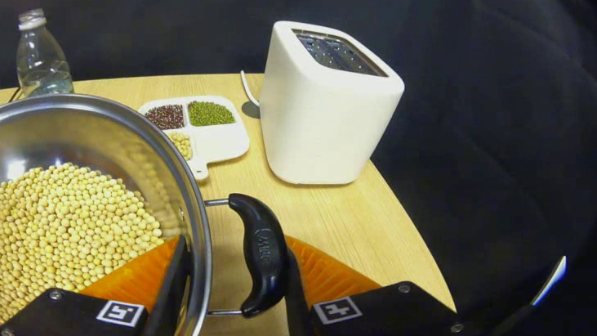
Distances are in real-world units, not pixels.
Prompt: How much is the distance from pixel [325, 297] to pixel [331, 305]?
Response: 1.2 cm

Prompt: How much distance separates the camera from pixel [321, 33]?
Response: 33.3 cm

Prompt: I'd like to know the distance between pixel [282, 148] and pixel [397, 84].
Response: 14.3 cm

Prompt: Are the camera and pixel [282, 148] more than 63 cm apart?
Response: nope

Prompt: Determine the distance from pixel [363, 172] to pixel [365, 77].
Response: 17.4 cm

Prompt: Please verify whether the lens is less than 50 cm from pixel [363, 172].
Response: yep

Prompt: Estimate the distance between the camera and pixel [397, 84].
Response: 23.6 cm

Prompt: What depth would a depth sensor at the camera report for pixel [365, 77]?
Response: 22.4 cm

